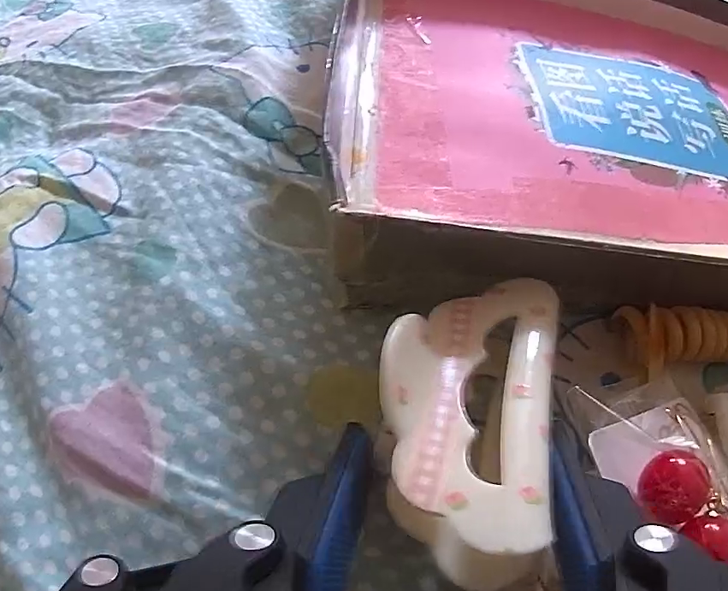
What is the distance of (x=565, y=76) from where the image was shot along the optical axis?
22.0 cm

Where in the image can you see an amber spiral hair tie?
(699, 339)

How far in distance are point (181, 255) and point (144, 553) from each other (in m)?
0.085

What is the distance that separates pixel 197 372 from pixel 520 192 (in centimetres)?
12.2

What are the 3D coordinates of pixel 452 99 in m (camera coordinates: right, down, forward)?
(0.034, -0.080, 0.203)

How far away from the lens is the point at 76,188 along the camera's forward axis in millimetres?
167

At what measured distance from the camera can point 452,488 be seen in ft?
0.292

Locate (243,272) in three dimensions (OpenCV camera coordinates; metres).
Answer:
(-0.035, -0.007, 0.152)

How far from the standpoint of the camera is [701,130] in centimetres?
20.9

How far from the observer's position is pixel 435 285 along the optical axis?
139 mm

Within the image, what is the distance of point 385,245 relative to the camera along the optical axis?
0.414 ft

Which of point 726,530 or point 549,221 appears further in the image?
point 549,221

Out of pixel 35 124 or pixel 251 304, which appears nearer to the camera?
pixel 251 304

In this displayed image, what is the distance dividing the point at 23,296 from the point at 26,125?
4.28 inches

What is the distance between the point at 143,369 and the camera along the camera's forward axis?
0.132 metres

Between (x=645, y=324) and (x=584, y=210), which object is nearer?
(x=645, y=324)

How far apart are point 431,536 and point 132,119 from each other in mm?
188

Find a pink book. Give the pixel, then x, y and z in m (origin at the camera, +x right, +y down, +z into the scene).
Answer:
(537, 110), at (0.070, -0.078, 0.202)

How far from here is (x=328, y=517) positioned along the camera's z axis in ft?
0.274

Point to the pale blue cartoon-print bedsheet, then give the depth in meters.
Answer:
(25, 212), 0.157 meters
